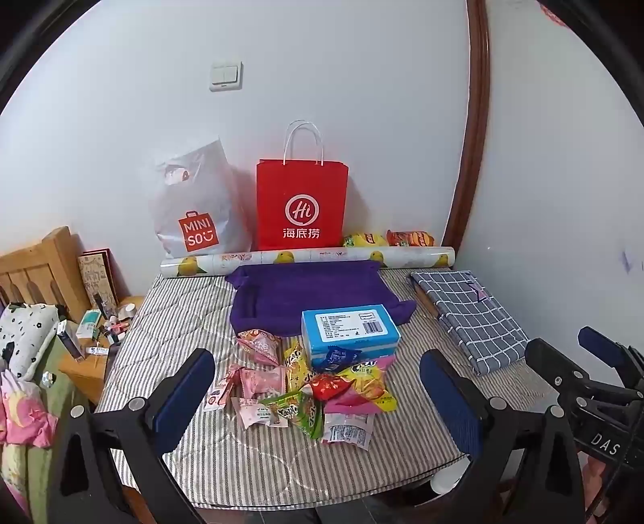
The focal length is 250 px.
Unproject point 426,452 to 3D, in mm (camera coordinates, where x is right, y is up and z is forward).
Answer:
(156, -251, 268)

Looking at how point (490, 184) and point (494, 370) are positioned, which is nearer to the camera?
point (494, 370)

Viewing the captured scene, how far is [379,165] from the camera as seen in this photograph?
27.29 inches

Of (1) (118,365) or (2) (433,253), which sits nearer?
(1) (118,365)

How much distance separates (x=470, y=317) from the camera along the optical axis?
0.496 meters

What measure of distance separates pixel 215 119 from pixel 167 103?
16.2 centimetres

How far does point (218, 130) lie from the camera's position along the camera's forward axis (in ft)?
1.799

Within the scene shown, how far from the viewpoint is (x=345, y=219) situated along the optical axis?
776 mm

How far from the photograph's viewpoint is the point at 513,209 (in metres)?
0.558

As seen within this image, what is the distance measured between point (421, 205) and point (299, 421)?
2.564 feet

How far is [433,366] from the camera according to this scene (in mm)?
93

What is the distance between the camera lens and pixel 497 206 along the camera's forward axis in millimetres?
627

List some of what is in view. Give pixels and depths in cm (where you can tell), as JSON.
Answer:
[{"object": "red paper bag", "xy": [302, 202], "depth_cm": 59.9}, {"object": "striped table cover", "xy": [193, 315], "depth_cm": 48.1}, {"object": "cluttered nightstand", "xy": [97, 335]}, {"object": "soft purple fabric bin", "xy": [306, 294], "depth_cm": 56.8}, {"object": "blue box", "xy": [350, 331], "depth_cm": 39.9}, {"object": "paper roll", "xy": [306, 258], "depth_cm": 62.7}]

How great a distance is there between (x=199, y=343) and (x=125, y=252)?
0.564 metres

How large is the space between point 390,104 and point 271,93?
0.346 m

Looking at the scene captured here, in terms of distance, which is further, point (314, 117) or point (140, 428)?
point (314, 117)

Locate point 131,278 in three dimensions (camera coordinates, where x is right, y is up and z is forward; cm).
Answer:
(-69.7, 0.2, 73.1)

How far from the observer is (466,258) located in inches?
31.91
